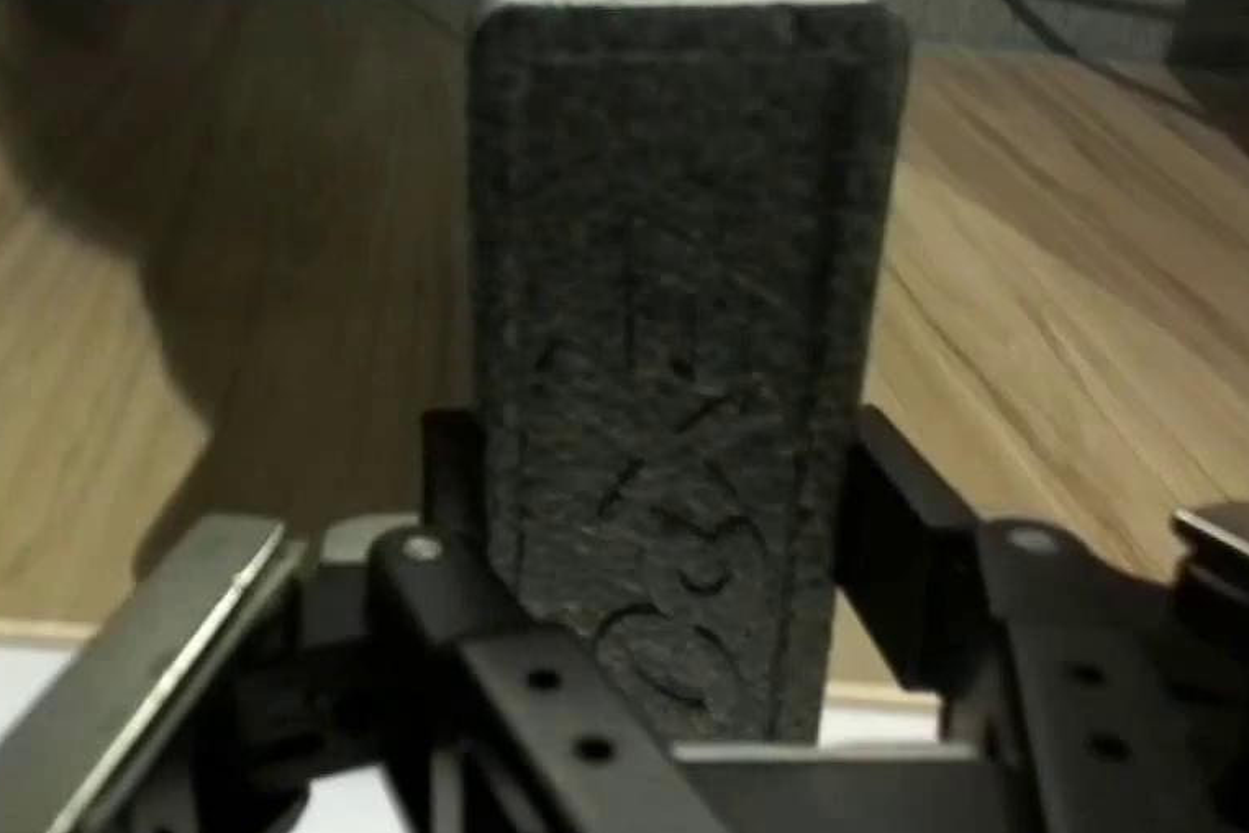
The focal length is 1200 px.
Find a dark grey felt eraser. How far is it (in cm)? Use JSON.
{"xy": [687, 179], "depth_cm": 14.6}
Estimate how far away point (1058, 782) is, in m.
0.084
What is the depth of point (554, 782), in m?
0.084
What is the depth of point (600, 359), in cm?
15.3
